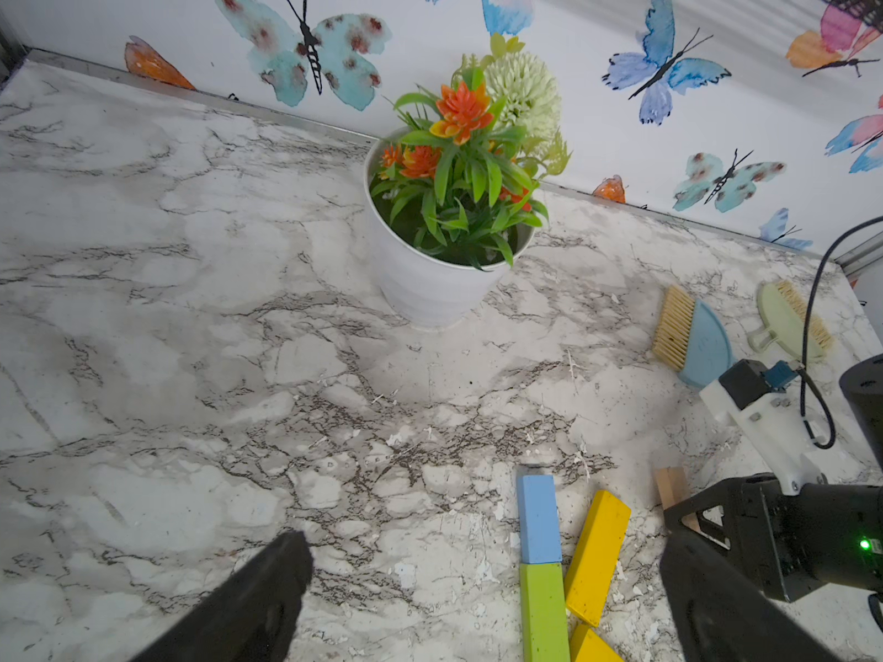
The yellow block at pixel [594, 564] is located 247 millimeters from the end effector's fingertips.
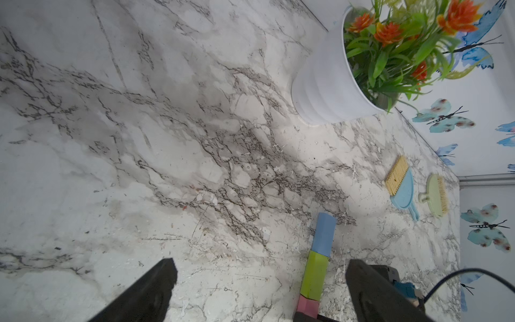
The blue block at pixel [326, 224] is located 231 millimeters from the end effector's fingertips.
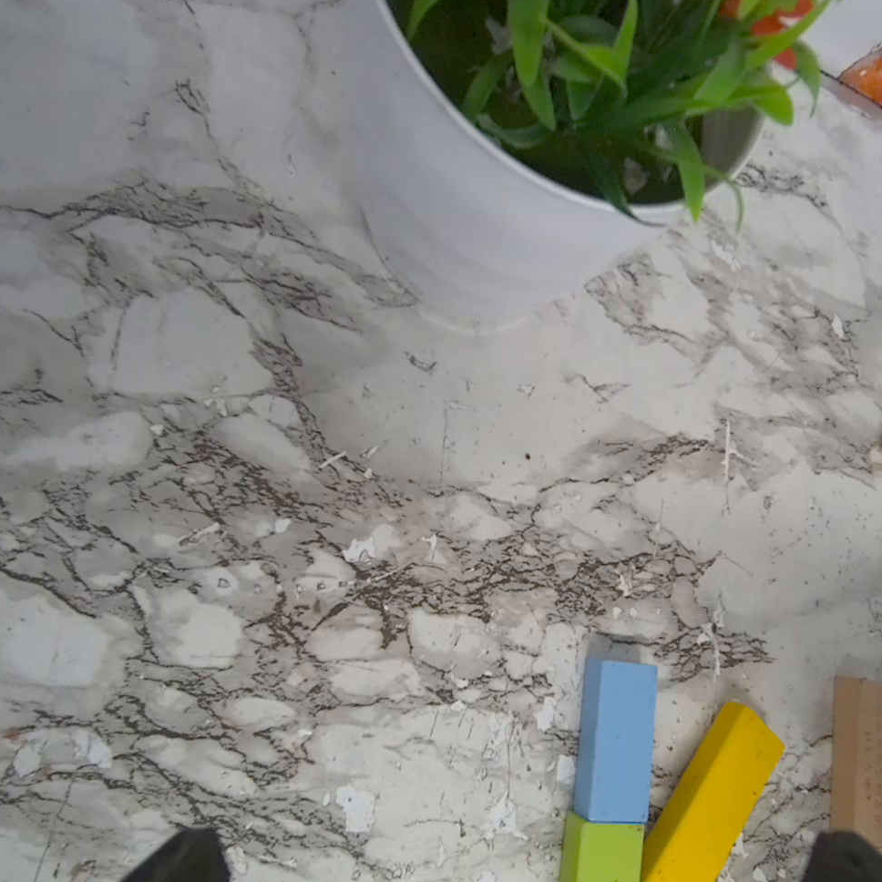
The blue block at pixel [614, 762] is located 171 millimeters from the end effector's fingertips.
